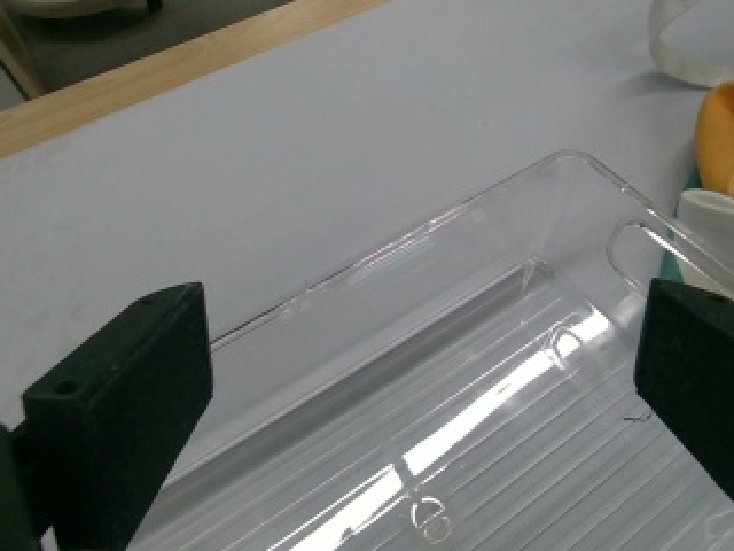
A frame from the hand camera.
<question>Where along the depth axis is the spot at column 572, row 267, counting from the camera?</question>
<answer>I'd say 10.4 inches.</answer>
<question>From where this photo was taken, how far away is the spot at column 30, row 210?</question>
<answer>I'd say 12.4 inches.</answer>
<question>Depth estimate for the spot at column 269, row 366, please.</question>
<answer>It's 9.6 inches away.</answer>
